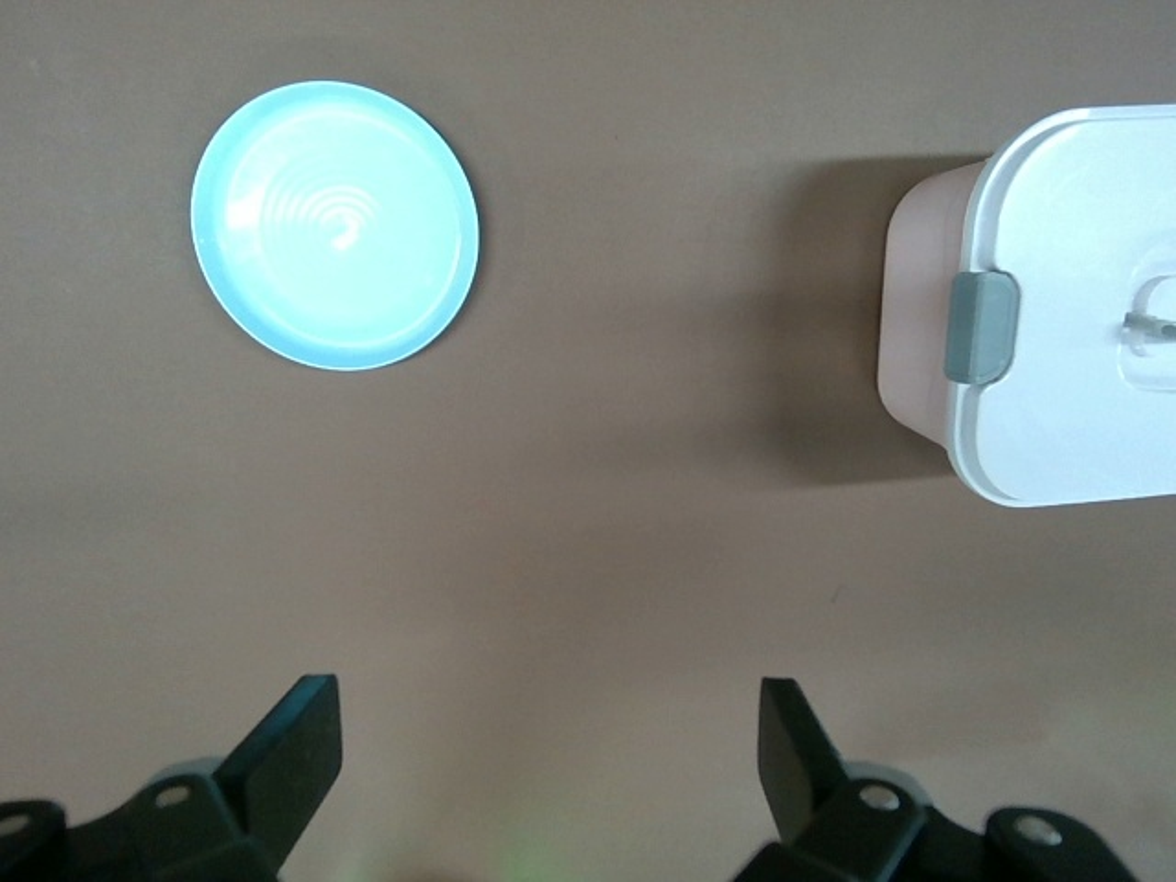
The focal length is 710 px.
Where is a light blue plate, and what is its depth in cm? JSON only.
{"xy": [337, 215], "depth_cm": 48.3}
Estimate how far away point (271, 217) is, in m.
0.477
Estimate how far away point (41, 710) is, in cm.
55.0
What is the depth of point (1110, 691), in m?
0.710
